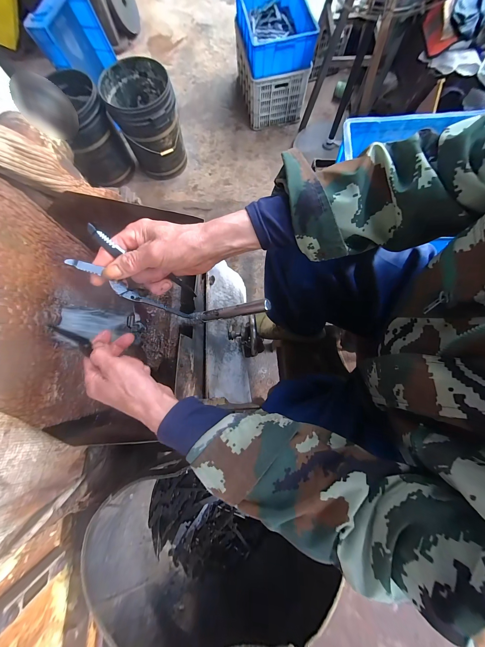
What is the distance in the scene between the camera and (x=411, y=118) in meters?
0.563

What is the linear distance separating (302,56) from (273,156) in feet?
1.538

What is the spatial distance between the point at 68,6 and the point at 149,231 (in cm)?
217.2

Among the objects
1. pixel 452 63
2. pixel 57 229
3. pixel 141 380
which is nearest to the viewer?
pixel 141 380

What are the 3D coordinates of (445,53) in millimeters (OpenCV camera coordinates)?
(948, -1261, 1048)

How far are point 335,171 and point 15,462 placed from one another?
0.523 metres

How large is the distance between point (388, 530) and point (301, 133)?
2.040 meters

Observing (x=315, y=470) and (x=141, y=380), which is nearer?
(x=315, y=470)

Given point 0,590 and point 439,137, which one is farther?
point 0,590

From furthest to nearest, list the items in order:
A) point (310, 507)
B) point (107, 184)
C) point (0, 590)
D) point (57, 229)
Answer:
point (107, 184)
point (57, 229)
point (0, 590)
point (310, 507)

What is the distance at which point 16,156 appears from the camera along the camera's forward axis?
1.176 ft

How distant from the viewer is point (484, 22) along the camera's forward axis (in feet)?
2.981

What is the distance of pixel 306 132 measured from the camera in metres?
1.555

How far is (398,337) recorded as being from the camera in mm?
289

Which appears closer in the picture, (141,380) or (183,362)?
(141,380)

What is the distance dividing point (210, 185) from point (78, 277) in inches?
51.52

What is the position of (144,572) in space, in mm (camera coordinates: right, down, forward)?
(-199, 505, 455)

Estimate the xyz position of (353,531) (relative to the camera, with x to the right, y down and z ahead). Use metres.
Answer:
(0.095, 0.177, 0.192)

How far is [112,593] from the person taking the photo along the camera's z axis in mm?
395

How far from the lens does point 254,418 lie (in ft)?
0.906

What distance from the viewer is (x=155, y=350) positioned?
0.389 m

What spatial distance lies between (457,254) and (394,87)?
7.705ft

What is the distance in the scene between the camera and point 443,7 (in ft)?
3.144
